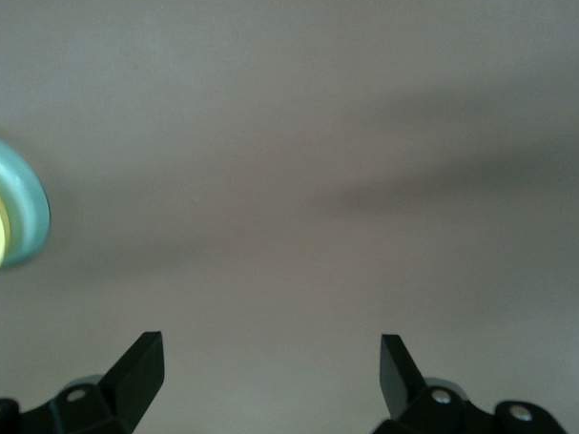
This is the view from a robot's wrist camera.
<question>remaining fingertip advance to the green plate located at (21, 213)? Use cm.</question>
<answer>28.2 centimeters</answer>
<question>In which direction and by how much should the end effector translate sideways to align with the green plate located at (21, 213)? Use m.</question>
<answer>left 0.321 meters</answer>
